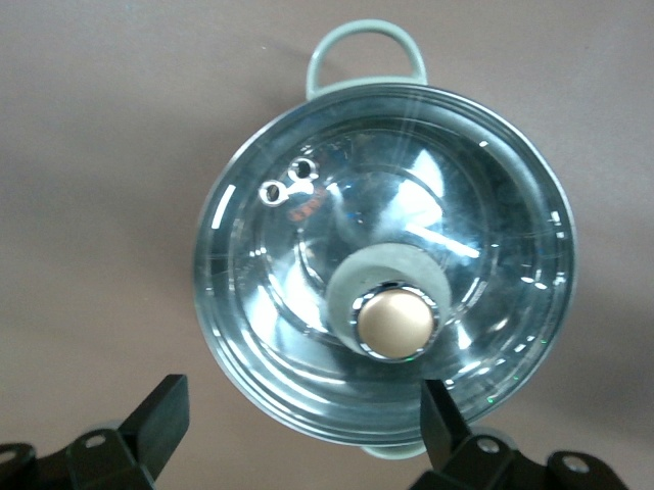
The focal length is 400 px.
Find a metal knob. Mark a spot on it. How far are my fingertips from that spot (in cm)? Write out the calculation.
Where the fingertips would meet: at (305, 398), depth ≈ 16.4 cm
Metal knob: at (395, 322), depth ≈ 19.0 cm
Ahead = object depth − fingertip depth = 19.0 − 16.4 = 2.6 cm
Right of the fingertips ≈ 4.2 cm
Down from the fingertips ≈ -2.7 cm
Total distance = √(ahead² + right² + down²) = √(2.6² + 4.2² + (-2.7)²) = 5.6 cm
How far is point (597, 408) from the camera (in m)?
0.43
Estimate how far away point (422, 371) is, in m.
0.29
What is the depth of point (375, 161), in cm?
30.3
